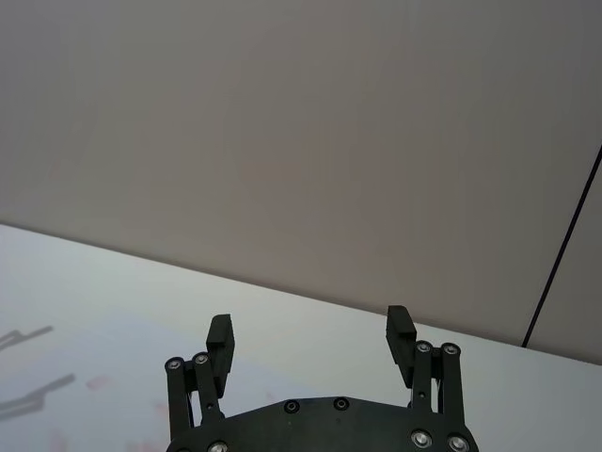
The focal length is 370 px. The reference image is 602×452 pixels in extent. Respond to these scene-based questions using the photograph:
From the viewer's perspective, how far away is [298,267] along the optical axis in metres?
0.494

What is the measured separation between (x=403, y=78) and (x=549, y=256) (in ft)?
0.835

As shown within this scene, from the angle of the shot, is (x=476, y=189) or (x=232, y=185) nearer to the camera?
(x=476, y=189)

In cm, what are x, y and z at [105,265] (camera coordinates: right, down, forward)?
(-26.9, 5.3, 50.2)

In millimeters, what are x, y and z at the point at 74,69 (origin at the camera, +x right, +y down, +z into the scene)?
(-304, -209, 487)

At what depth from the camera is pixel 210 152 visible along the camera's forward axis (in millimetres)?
477

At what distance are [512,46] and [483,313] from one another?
29.6cm

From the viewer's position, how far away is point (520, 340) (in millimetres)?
449

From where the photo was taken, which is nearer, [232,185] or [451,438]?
[451,438]

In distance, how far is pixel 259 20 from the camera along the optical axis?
0.411 m

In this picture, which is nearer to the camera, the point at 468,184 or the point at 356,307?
the point at 468,184

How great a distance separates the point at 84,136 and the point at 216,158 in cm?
20.9

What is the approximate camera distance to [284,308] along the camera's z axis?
0.456m

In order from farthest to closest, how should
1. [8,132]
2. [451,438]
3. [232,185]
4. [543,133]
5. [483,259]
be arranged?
1. [8,132]
2. [232,185]
3. [483,259]
4. [543,133]
5. [451,438]

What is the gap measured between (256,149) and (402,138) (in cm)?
17.5

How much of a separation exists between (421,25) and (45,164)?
55.4 cm

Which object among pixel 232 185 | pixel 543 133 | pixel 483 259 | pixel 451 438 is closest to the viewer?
pixel 451 438

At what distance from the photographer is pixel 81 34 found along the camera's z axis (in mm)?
465

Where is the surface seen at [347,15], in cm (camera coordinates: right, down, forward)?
(4.7, -22.1, 38.5)

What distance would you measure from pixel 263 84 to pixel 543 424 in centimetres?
45.4

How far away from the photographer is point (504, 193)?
40.0cm

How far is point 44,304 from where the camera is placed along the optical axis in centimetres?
42.3

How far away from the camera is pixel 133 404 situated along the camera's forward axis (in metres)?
0.325
